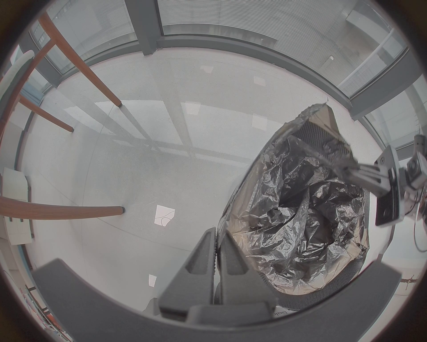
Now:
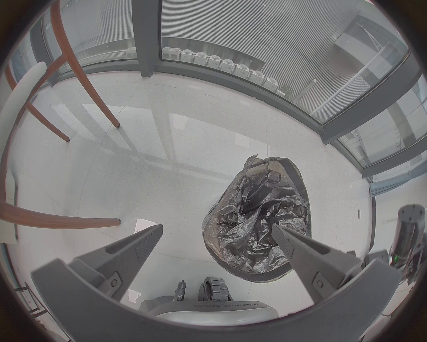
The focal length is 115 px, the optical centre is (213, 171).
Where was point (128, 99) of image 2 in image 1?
[131, 79]
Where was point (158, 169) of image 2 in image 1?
[166, 146]
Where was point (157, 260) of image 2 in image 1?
[169, 255]
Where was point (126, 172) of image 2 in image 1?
[131, 154]
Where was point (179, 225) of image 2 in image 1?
[193, 213]
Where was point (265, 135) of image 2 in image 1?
[292, 104]
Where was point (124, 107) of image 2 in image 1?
[127, 89]
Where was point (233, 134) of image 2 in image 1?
[254, 102]
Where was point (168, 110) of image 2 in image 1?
[174, 81]
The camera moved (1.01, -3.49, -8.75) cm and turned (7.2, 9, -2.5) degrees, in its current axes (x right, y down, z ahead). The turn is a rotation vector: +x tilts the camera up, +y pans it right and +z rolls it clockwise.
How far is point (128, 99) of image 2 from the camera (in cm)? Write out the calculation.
Same point in image 1: (131, 79)
Lens distortion: too large to triangulate
Depth by eye ≈ 46.3 cm
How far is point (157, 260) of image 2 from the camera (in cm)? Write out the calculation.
Same point in image 1: (169, 255)
Lens distortion: too large to triangulate
Depth by eye ≈ 31.8 cm
